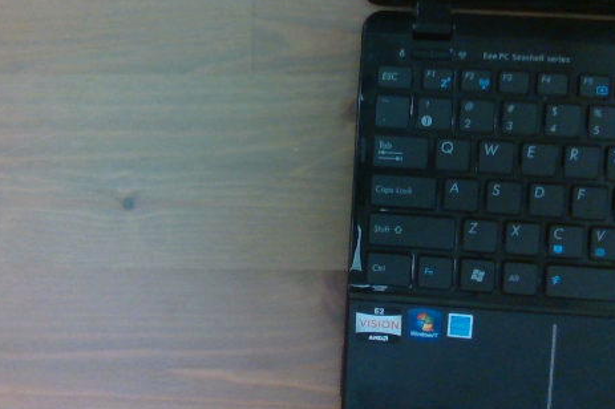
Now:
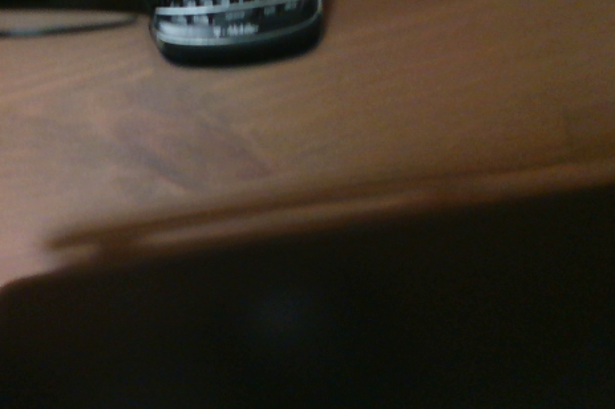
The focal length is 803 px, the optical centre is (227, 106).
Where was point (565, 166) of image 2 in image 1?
out of view
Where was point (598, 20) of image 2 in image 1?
out of view
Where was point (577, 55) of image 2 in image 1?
out of view
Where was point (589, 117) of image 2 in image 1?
out of view
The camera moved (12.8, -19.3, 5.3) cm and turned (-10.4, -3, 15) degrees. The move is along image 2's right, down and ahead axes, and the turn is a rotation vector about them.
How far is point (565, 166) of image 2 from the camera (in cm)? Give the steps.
In image 1: out of view, so can't triangulate
Estimated depth: about 27.0 cm
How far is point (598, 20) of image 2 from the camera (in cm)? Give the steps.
In image 1: out of view, so can't triangulate
Estimated depth: about 26.3 cm
